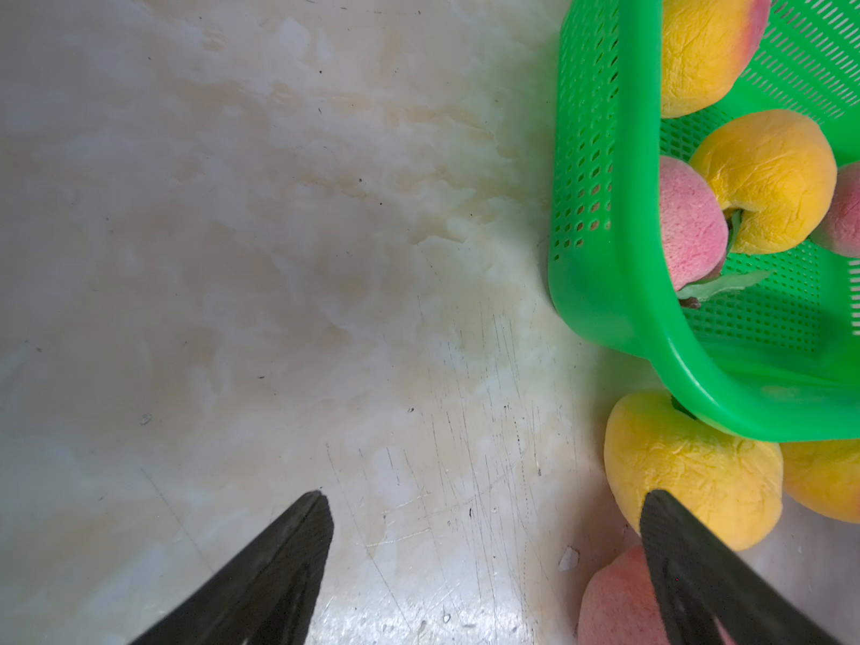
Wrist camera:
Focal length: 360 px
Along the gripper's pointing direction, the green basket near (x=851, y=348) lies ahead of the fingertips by 201 millimetres.
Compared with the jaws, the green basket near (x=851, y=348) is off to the right.
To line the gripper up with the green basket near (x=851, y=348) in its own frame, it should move 320 millimetres right and 79 millimetres down.
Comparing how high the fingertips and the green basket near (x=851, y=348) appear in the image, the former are lower.
